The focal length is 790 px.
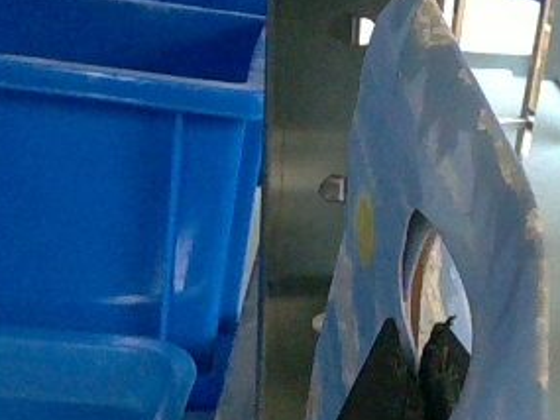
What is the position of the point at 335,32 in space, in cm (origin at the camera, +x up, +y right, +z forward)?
(5.2, 1.6, 22.6)

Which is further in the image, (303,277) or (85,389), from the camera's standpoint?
(85,389)

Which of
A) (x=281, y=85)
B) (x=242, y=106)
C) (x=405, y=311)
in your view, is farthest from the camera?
(x=242, y=106)

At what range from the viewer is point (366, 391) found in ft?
0.269

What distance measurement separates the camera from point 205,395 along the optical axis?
427mm

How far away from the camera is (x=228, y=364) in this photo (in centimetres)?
41.8

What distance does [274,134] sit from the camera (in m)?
0.246

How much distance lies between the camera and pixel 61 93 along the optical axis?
1.261ft

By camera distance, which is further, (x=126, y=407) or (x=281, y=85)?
(x=126, y=407)

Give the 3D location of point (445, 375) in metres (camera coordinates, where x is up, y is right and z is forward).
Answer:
(-0.018, 0.018, 0.083)

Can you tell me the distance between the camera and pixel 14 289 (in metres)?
0.429

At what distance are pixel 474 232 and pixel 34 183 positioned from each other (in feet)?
1.162

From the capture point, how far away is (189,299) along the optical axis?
43.1 cm

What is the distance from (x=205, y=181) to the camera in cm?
40.5

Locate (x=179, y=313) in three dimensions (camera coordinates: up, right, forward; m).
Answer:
(-0.055, -0.053, 0.433)

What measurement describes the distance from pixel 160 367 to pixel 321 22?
0.240m

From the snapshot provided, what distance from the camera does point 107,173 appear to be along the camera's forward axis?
0.404 m

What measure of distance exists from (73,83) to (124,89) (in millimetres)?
24

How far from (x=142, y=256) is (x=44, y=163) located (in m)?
0.068

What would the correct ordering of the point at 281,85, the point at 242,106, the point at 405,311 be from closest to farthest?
the point at 405,311 < the point at 281,85 < the point at 242,106

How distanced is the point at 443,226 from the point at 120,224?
0.338 meters

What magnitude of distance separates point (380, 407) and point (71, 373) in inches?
14.34
